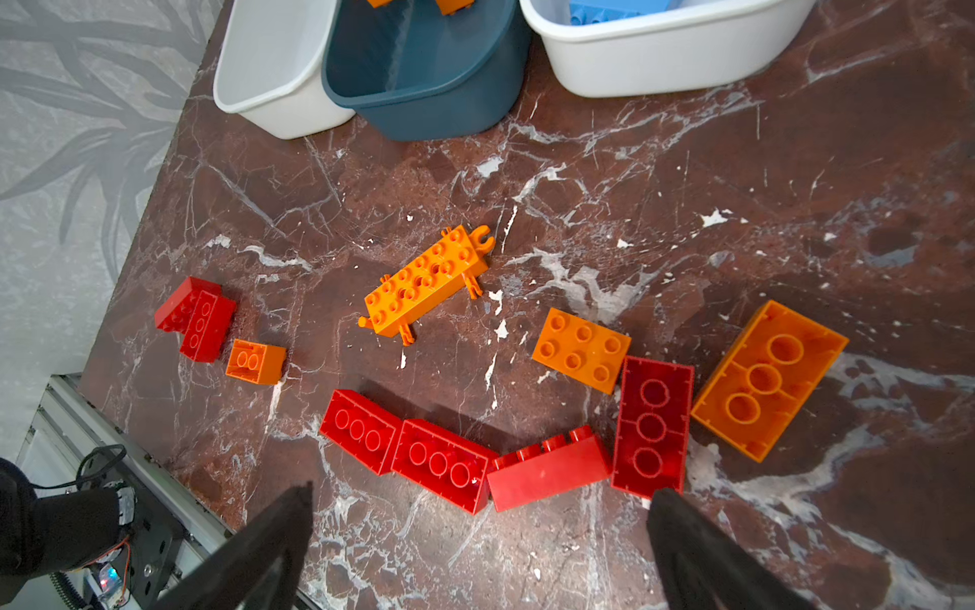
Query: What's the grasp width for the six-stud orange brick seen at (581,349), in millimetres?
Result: 31
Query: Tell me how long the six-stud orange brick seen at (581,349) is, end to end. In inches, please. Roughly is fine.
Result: 2
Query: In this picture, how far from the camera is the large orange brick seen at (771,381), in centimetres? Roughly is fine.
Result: 16
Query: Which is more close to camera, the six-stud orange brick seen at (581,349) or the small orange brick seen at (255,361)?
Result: six-stud orange brick
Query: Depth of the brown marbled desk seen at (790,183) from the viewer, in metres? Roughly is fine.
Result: 0.19
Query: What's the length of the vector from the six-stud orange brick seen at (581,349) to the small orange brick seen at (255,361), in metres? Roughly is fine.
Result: 0.28
